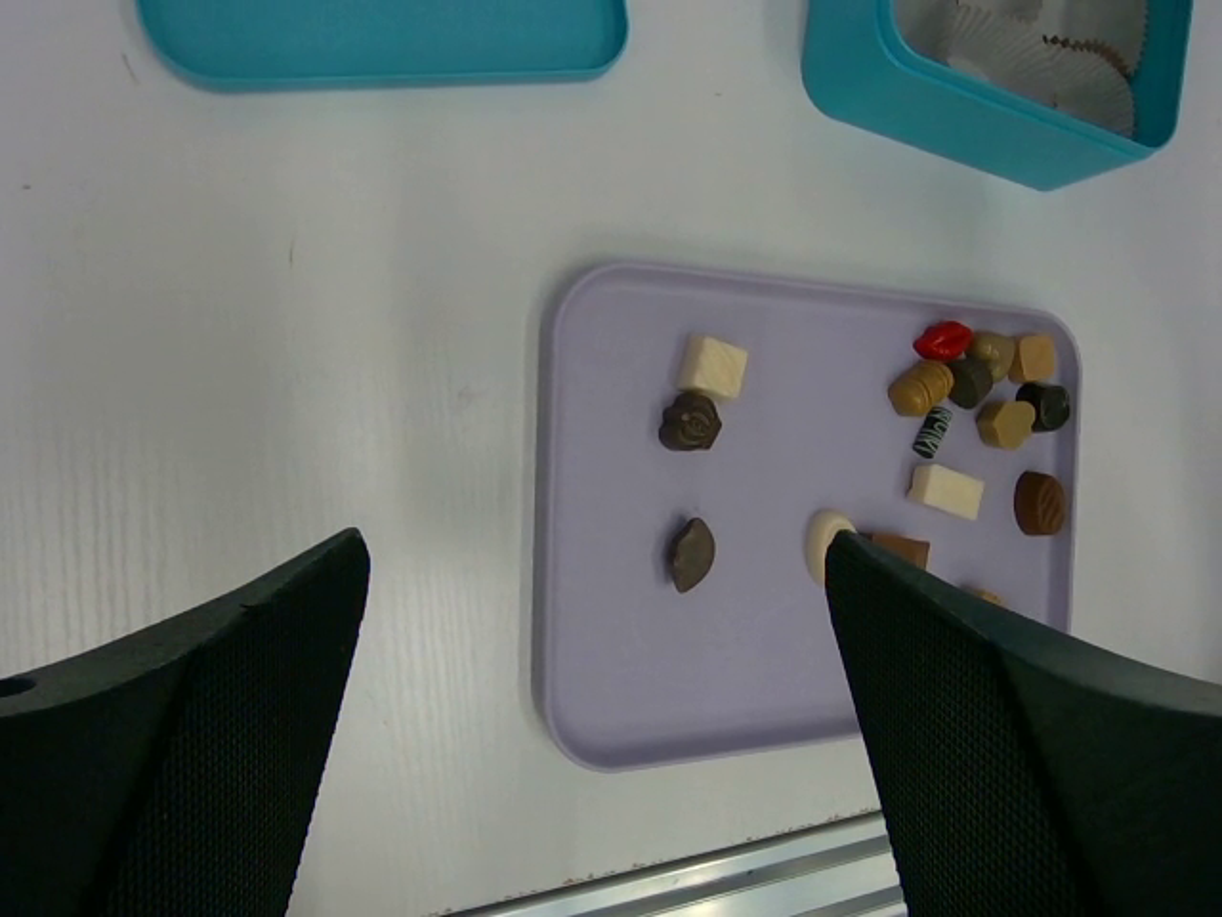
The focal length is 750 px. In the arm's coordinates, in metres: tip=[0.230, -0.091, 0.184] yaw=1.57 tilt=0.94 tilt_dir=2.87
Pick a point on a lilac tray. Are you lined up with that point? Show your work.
Lilac tray: at (652, 673)
Going straight down, the gripper lands at: (459, 511)
Offset right in the picture ≈ 0.087 m
Offset up in the picture ≈ -0.074 m
Picture right, in the arm's axes = (cos(yaw), sin(yaw)) = (cos(1.57), sin(1.57)) = (0.001, 1.000)
Picture up, in the arm's axes = (-sin(yaw), cos(yaw)) = (-1.000, 0.001)
Move = offset right × picture right + offset up × picture up = 0.087 × (0.001, 1.000) + (-0.074) × (-1.000, 0.001) = (0.074, 0.087) m
New position = tip + move = (0.230, -0.091) + (0.074, 0.087) = (0.304, -0.004) m
Distance to move = √(0.074² + 0.087²) = 0.114 m
Lined up (within 0.02 m)? 0.114 ≥ 0.02, so no
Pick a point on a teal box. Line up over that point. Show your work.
Teal box: at (867, 81)
Going straight down, the gripper lands at: (459, 511)
Offset right in the picture ≈ 0.174 m
Offset up in the picture ≈ 0.192 m
Picture right, in the arm's axes = (cos(yaw), sin(yaw)) = (cos(1.57), sin(1.57)) = (0.001, 1.000)
Picture up, in the arm's axes = (-sin(yaw), cos(yaw)) = (-1.000, 0.001)
Move = offset right × picture right + offset up × picture up = 0.174 × (0.001, 1.000) + 0.192 × (-1.000, 0.001) = (-0.192, 0.174) m
New position = tip + move = (0.230, -0.091) + (-0.192, 0.174) = (0.038, 0.083) m
Distance to move = √((-0.192)² + 0.174²) = 0.259 m
Lined up to begin with (within 0.02 m)? 0.259 ≥ 0.02, so no
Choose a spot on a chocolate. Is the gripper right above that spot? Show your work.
Chocolate: at (690, 428)
Going straight down, the gripper lands at: (459, 511)
Offset right in the picture ≈ 0.095 m
Offset up in the picture ≈ 0.035 m
Picture right, in the arm's axes = (cos(yaw), sin(yaw)) = (cos(1.57), sin(1.57)) = (0.001, 1.000)
Picture up, in the arm's axes = (-sin(yaw), cos(yaw)) = (-1.000, 0.001)
Move = offset right × picture right + offset up × picture up = 0.095 × (0.001, 1.000) + 0.035 × (-1.000, 0.001) = (-0.035, 0.095) m
New position = tip + move = (0.230, -0.091) + (-0.035, 0.095) = (0.195, 0.004) m
Distance to move = √((-0.035)² + 0.095²) = 0.101 m
Lined up (within 0.02 m)? 0.101 ≥ 0.02, so no
